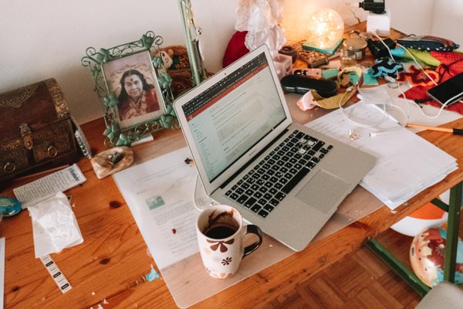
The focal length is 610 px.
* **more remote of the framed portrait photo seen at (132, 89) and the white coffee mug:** the framed portrait photo
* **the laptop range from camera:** 1.24 metres
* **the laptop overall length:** 0.36 metres
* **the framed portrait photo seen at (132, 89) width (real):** 0.16 metres
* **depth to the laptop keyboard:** 1.19 metres
